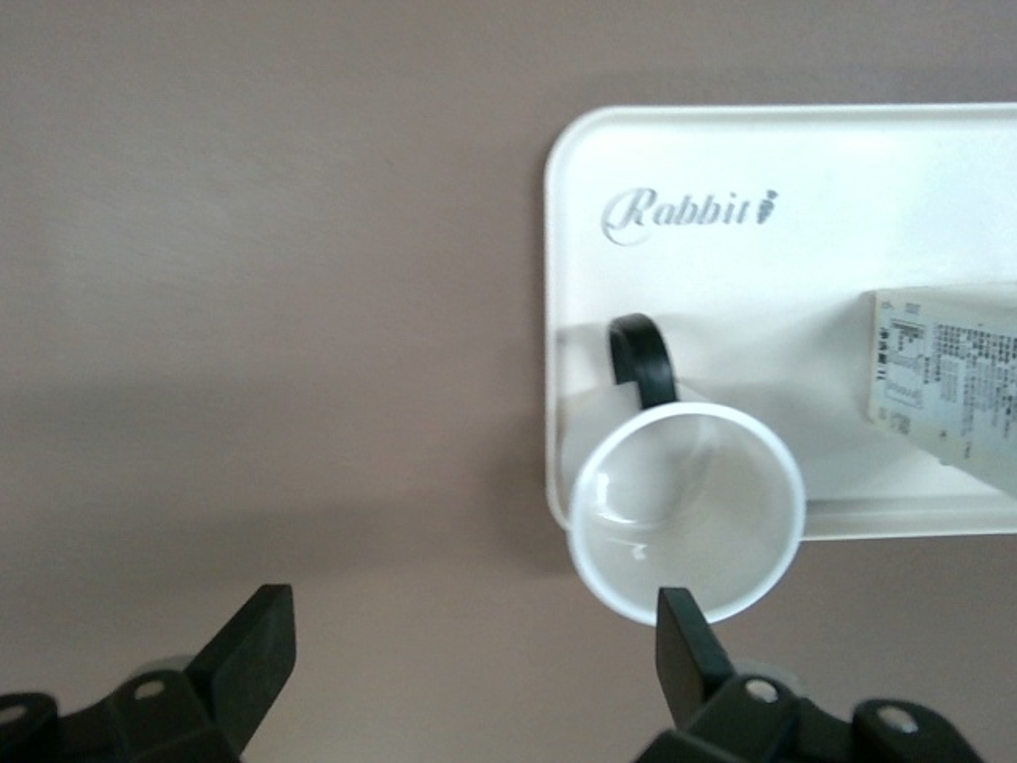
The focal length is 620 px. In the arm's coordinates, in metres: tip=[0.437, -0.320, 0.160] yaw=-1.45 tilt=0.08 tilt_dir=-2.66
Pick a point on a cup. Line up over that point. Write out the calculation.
Cup: at (684, 491)
Where the gripper would land: (485, 452)
Offset right in the picture ~ 0.106 m
Offset up in the picture ~ -0.023 m
Picture right, in the arm's axes = (cos(yaw), sin(yaw)) = (cos(-1.45), sin(-1.45)) = (0.121, -0.993)
Picture up, in the arm's axes = (-sin(yaw), cos(yaw)) = (0.993, 0.121)
Move = offset right * picture right + offset up * picture up = 0.106 * (0.121, -0.993) + (-0.023) * (0.993, 0.121) = (-0.010, -0.108) m
Target = tip + move = (0.437, -0.320) + (-0.010, -0.108) = (0.427, -0.428) m
Length of the move = sqrt((-0.010)**2 + (-0.108)**2) = 0.108 m
Lined up before moving (within 0.02 m)? 0.108 >= 0.02, so no
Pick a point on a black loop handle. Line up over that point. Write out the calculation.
Black loop handle: at (641, 361)
Where the gripper would land: (485, 452)
Offset right in the picture ~ 0.065 m
Offset up in the picture ~ 0.057 m
Picture right, in the arm's axes = (cos(yaw), sin(yaw)) = (cos(-1.45), sin(-1.45)) = (0.121, -0.993)
Picture up, in the arm's axes = (-sin(yaw), cos(yaw)) = (0.993, 0.121)
Move = offset right * picture right + offset up * picture up = 0.065 * (0.121, -0.993) + 0.057 * (0.993, 0.121) = (0.064, -0.058) m
Target = tip + move = (0.437, -0.320) + (0.064, -0.058) = (0.501, -0.378) m
Length of the move = sqrt(0.064**2 + (-0.058)**2) = 0.086 m
Lined up before moving (within 0.02 m)? 0.086 >= 0.02, so no
